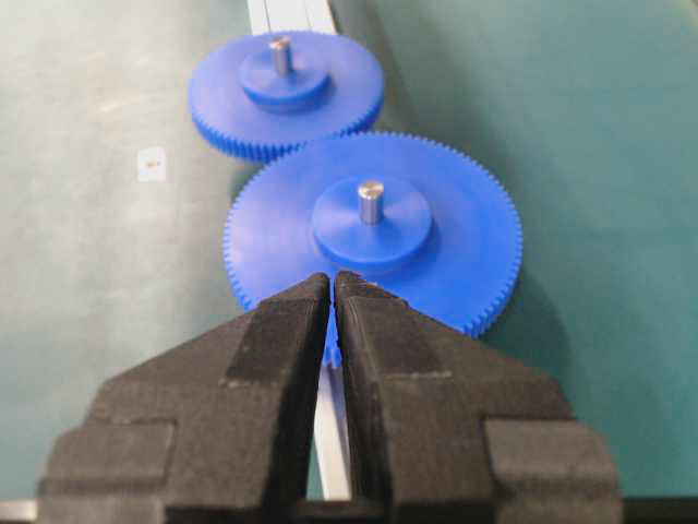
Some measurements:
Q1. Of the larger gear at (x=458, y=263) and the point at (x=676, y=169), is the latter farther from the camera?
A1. Yes.

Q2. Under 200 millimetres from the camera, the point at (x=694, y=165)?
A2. No.

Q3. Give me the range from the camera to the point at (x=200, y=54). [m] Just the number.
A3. 0.549

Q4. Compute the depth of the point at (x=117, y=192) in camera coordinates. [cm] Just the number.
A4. 45.8

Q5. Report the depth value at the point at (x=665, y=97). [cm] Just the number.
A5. 49.0

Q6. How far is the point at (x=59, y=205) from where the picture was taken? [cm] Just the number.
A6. 45.3

